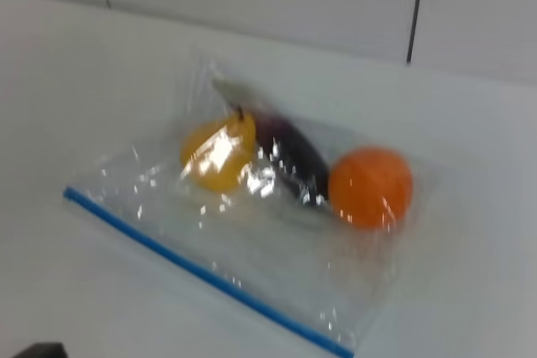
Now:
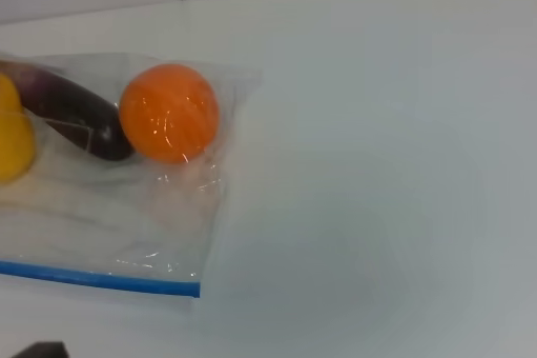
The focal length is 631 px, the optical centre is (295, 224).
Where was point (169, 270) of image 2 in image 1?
[330, 325]
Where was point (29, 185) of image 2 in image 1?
[237, 203]
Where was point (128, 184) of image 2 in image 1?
[315, 232]
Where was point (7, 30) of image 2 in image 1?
[250, 43]
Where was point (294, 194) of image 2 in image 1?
[453, 296]
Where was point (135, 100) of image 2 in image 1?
[346, 171]
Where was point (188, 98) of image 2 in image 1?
[392, 187]
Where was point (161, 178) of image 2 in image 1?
[343, 236]
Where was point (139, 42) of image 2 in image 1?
[357, 95]
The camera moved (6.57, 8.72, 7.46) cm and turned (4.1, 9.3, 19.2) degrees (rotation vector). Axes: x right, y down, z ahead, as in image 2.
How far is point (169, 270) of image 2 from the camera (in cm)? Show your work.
In image 1: (330, 325)
Lens distortion: small
With the camera's turn undone = (330, 325) rotated by (-4.1, -9.3, -19.2) degrees = (268, 371)
Parallax in y = 371 - 270 = 101 px
Pixels from centre = 371 - 224 = 147 px
Depth = (focal length * move down - pixels from centre * move ahead) / parallax = (631 * 8.72 - 147 * 7.46) / 101 = (5502.32 - 1096.62) / 101 = 4405.7 / 101 = 43.6 cm
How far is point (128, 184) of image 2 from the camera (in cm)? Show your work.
In image 1: (315, 232)
Lens distortion: small
With the camera's turn undone = (315, 232) rotated by (-4.1, -9.3, -19.2) degrees = (223, 287)
Parallax in y = 287 - 184 = 103 px
Pixels from centre = 287 - 224 = 63 px
Depth = (focal length * move down - pixels from centre * move ahead) / parallax = (631 * 8.72 - 63 * 7.46) / 103 = (5502.32 - 469.98) / 103 = 5032.34 / 103 = 48.9 cm
